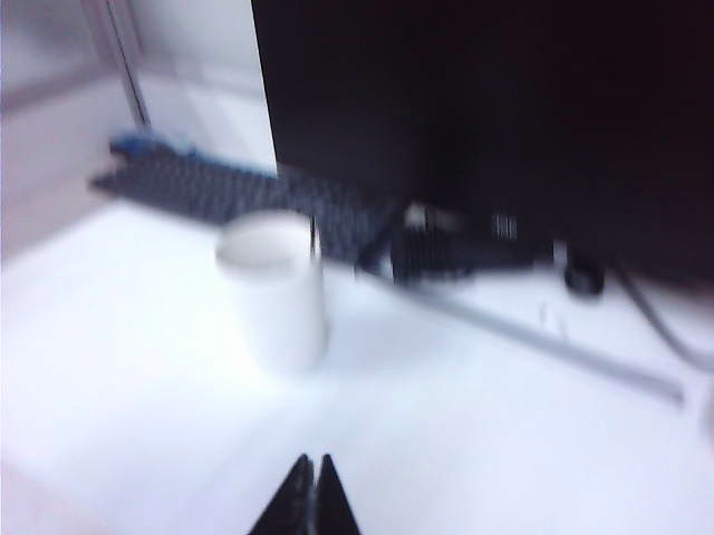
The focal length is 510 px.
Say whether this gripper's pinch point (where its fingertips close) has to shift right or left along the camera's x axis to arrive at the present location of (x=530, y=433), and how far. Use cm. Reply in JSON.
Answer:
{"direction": "right", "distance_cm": 13.7}

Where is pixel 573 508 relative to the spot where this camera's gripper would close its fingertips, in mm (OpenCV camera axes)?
(150, 126, 247)

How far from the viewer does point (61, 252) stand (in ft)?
1.973

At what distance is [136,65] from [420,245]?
661 mm

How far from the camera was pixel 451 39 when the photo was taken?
0.388 metres

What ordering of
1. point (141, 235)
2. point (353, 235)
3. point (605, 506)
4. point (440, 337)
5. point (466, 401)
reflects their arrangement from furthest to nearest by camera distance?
point (141, 235)
point (353, 235)
point (440, 337)
point (466, 401)
point (605, 506)

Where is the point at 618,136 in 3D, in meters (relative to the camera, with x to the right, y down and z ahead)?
(0.181, -0.092, 0.362)

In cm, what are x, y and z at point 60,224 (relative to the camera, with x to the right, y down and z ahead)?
(-43.0, -5.9, 72.4)

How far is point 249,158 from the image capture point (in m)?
0.861

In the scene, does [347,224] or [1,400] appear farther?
[347,224]

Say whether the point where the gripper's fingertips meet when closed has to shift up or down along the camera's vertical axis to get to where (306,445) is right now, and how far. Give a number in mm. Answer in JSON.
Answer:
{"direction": "down", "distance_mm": 100}

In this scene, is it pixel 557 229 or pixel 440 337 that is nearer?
pixel 557 229

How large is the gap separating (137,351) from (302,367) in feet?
0.526

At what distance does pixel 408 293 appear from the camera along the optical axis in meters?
0.519

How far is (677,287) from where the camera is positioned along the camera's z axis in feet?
1.687

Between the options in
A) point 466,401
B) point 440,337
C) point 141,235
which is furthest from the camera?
point 141,235

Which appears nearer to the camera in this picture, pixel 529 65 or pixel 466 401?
pixel 529 65

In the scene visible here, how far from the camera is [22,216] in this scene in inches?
29.30

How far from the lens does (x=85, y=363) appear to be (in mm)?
462

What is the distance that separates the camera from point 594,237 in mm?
415

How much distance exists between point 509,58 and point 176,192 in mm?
455

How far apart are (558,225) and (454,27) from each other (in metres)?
0.179

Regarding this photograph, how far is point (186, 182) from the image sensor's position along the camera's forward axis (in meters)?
0.681

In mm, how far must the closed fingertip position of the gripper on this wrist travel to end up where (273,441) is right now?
318

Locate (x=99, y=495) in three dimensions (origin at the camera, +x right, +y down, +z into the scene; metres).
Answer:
(-0.188, 0.164, 0.363)

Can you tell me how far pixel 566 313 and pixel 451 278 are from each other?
0.117 m

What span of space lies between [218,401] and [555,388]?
11.02 inches
